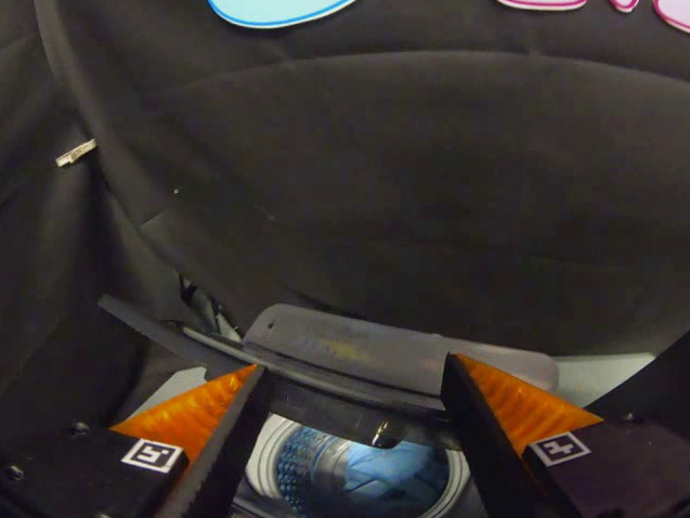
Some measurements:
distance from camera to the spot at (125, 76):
523 mm
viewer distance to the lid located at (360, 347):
338 mm
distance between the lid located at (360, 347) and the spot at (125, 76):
714 mm
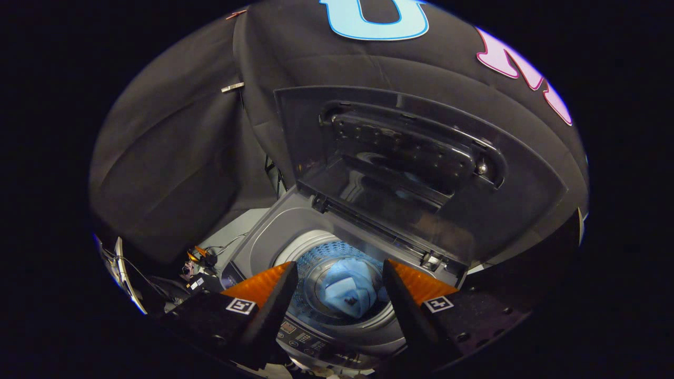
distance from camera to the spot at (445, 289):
84 mm
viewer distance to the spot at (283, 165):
869 mm
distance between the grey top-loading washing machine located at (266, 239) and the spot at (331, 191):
162 mm
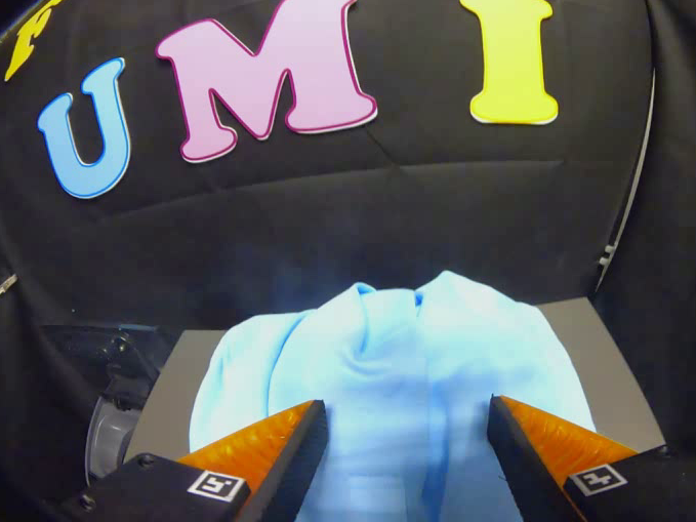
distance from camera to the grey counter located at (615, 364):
160 mm
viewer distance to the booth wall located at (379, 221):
578 mm
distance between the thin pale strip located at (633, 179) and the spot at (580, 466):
675 mm
